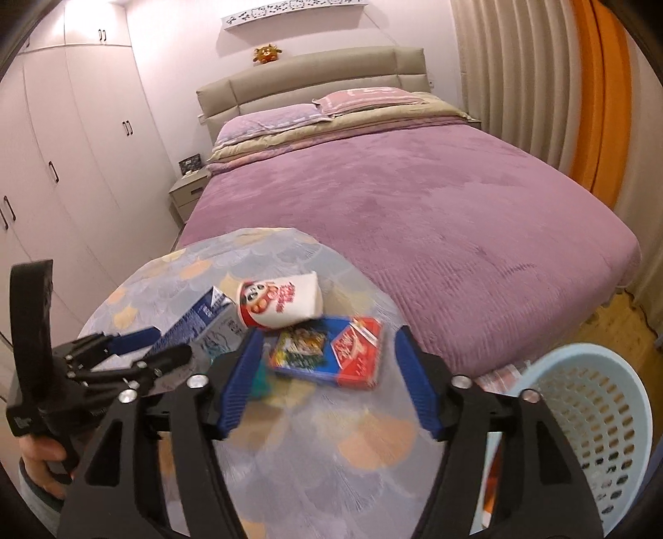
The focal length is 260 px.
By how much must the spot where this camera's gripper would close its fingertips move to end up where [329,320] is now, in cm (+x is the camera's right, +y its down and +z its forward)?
(-0.3, 0.8, 9.1)

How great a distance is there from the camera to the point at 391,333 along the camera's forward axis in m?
0.222

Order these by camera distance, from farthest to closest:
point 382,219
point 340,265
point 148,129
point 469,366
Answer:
point 148,129 > point 382,219 > point 469,366 > point 340,265

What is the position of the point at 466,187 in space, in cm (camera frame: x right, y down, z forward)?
(45.6, -27.8, 74.6)

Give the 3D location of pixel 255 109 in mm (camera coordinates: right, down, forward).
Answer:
(-584, -1228, 1620)

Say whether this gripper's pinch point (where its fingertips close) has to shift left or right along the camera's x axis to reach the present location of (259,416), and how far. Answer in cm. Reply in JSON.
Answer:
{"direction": "left", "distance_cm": 6.4}

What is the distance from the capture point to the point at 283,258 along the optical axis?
1.044 feet

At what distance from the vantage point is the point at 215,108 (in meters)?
1.603

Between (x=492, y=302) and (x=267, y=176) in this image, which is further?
(x=267, y=176)

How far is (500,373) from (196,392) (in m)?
0.538

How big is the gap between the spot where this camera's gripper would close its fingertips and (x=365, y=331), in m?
0.084

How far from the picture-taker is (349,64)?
1.547 meters

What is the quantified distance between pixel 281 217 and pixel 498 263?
0.633 meters

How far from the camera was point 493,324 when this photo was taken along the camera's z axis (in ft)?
1.315

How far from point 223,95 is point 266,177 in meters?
1.180

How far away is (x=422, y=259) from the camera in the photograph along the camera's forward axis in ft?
1.789

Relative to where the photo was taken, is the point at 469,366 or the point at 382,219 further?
the point at 382,219

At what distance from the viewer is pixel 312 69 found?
1536 millimetres

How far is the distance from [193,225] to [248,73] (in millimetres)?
1474

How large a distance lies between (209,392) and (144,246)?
6.238 feet

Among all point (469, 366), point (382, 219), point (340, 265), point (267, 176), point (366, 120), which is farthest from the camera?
point (366, 120)

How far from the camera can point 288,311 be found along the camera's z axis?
197mm

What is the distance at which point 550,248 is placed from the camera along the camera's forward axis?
1.592 ft

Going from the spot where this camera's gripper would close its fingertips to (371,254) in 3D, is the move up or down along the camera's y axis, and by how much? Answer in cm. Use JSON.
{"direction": "up", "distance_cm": 7.1}

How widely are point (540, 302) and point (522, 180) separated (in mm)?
619

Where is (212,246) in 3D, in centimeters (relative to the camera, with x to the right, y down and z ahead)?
(-19.2, -3.7, 37.8)

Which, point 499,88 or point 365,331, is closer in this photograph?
point 365,331
